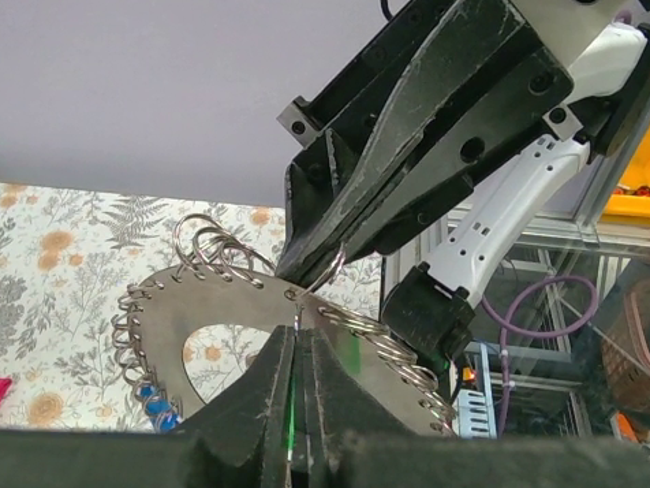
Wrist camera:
1. Guess how far the point at (642, 324) is from the lens. A rough figure will do.
87 cm.
2. How far away does the point at (305, 409) sit from the point where this was shot? A rough figure will do.
9 cm.
3. Camera distance of the point at (32, 219)? A rough figure will do.
80 cm.
4. please estimate depth for the point at (43, 33)
A rough figure will do.
73 cm.
5. How much distance separates the camera from the point at (262, 62)? A rough figure will do.
74 cm.
6. Let me know the depth of the point at (314, 395). A rough figure will do.
9 cm.
7. Checking: how far is the point at (134, 212) from my camera right now? A rough figure will do.
82 cm.
